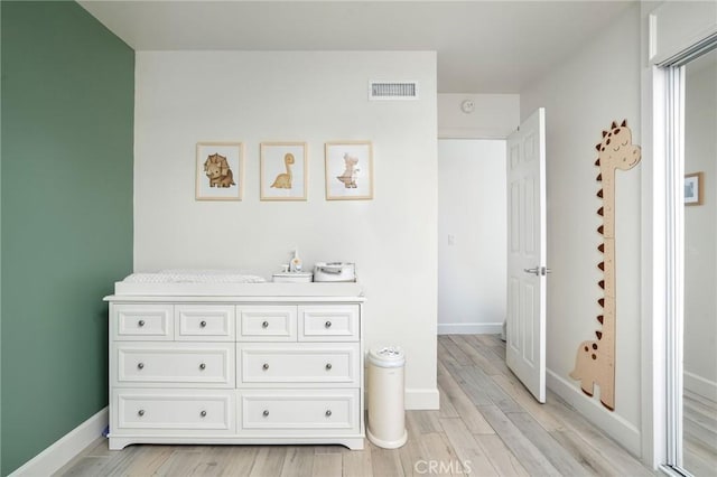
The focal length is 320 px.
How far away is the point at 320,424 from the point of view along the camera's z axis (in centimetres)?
188

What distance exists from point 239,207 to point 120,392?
1.33 meters

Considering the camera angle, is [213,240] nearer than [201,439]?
No

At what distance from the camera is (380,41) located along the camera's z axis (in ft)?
7.38

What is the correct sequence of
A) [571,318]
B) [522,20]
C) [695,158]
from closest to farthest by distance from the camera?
[695,158], [522,20], [571,318]

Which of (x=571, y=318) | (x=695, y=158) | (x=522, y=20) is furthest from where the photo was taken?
(x=571, y=318)

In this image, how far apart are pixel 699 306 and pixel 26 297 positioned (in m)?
3.45

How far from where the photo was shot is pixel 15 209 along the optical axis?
156cm

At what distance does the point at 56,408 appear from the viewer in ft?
5.76

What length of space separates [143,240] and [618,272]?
321 cm

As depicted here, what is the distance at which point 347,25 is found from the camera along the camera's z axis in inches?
81.7

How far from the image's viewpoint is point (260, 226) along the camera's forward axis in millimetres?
2377

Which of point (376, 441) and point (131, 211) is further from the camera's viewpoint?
point (131, 211)

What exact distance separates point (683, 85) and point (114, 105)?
341 cm

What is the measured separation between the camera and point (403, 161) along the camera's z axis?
93.5 inches

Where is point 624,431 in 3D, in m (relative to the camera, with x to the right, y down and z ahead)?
(1.58, 1.15, 1.92)

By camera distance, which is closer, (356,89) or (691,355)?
(691,355)

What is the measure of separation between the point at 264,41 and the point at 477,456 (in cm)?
295

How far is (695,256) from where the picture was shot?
5.63ft

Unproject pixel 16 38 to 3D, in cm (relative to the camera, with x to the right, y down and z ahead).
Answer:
(-165, -96, 156)

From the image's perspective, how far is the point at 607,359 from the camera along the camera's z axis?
2.08m

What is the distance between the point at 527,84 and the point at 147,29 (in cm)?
302

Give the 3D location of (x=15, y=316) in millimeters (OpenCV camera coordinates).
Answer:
(-1655, 375, 1561)
